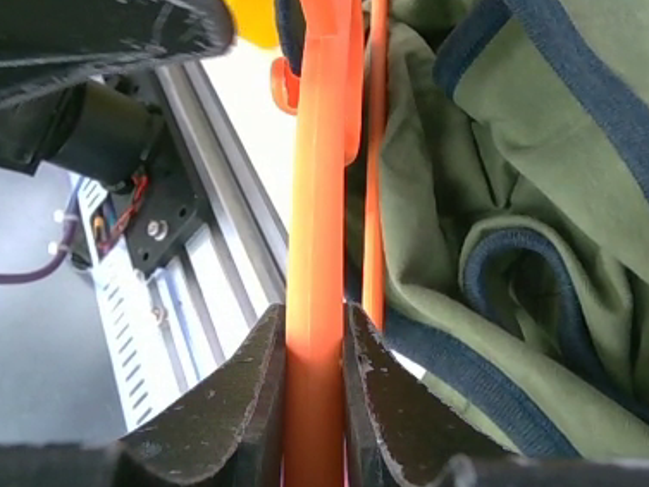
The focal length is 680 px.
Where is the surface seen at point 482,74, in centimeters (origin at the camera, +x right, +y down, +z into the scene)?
(5.3, -5.7, 22.5)

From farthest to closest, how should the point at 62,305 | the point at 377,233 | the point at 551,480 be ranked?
the point at 62,305 → the point at 377,233 → the point at 551,480

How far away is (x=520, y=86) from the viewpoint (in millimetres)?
217

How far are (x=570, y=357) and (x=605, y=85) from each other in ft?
0.255

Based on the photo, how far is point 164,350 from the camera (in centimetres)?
40.4

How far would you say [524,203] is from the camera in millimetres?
226

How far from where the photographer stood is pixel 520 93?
0.218 m

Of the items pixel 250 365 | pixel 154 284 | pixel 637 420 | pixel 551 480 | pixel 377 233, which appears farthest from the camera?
pixel 154 284

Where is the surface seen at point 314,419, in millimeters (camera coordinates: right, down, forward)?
(-2, 28, 110)

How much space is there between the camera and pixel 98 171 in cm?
44.9

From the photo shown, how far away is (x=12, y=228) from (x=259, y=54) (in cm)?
32.2

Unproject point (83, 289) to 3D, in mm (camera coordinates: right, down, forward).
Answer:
(-175, 34, 493)

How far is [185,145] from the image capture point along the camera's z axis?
0.448 meters

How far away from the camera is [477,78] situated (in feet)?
0.743

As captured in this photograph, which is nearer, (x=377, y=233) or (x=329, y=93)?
(x=329, y=93)

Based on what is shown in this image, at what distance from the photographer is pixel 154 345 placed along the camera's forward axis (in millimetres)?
411

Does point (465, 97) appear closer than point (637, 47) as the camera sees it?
No

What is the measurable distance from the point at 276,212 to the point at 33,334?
265 millimetres

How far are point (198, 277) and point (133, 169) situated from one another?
104 mm

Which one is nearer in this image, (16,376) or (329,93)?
(329,93)

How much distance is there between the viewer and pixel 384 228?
225 mm

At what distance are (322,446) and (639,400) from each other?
0.382 feet

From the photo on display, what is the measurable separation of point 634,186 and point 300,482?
131mm
